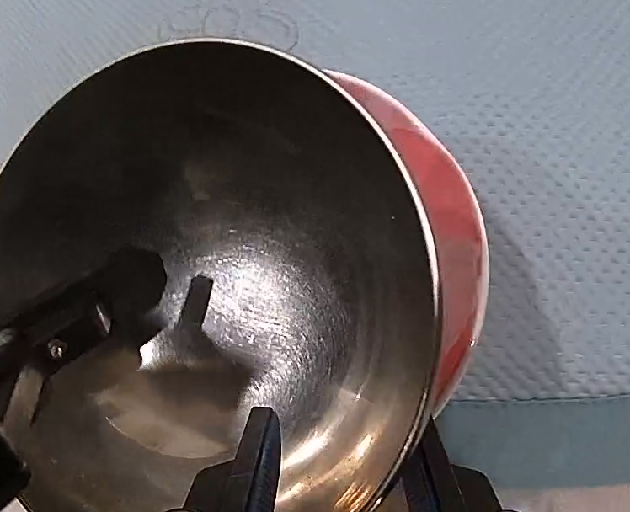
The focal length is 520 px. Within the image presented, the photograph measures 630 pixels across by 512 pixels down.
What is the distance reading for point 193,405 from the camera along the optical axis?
0.149 m

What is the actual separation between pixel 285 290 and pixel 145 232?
4.4 cm

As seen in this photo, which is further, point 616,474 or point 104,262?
point 616,474

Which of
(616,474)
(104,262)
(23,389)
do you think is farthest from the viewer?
(616,474)

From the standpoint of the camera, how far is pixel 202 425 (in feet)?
0.481

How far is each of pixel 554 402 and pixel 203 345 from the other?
133 mm

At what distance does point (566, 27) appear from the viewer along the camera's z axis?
0.670 feet

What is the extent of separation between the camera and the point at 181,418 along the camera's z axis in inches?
5.79

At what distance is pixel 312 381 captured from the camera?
13.4cm

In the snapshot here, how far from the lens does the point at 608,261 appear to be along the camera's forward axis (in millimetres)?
182

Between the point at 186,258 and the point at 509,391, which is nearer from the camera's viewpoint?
the point at 186,258

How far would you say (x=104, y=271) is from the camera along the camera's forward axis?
0.442 feet

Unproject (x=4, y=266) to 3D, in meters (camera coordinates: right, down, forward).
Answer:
(-0.086, 0.002, 0.126)

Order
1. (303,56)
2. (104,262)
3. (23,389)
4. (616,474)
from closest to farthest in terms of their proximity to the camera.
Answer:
(23,389), (104,262), (616,474), (303,56)

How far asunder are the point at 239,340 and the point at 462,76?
15.5 cm

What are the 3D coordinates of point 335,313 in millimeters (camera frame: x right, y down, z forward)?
(5, 15, 133)

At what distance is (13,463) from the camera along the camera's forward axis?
7.9 cm

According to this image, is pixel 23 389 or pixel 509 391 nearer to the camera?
pixel 23 389

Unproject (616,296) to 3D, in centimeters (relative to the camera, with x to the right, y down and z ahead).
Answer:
(11.8, 1.4, 17.8)

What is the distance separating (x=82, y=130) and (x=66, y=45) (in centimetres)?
27.2

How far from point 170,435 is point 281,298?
0.176ft

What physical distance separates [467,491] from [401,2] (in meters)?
0.231

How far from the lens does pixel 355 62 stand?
240 mm
